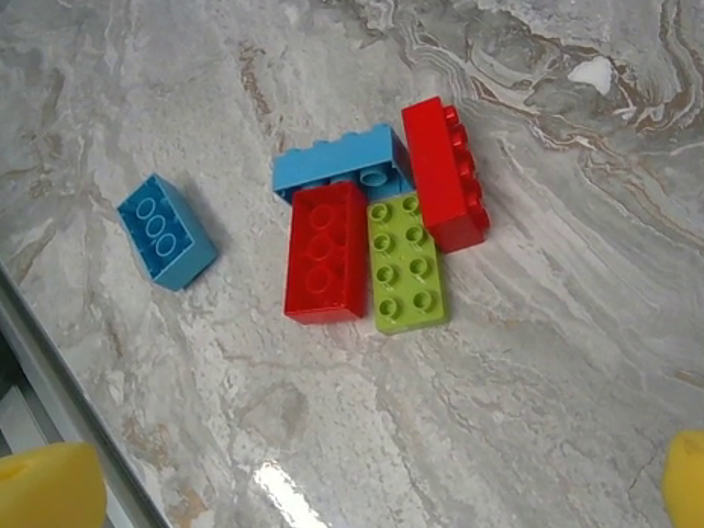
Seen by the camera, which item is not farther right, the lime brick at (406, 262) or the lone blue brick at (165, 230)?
the lone blue brick
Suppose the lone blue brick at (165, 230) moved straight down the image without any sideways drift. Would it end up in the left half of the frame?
yes
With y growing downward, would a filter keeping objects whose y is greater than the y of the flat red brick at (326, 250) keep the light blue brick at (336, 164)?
no
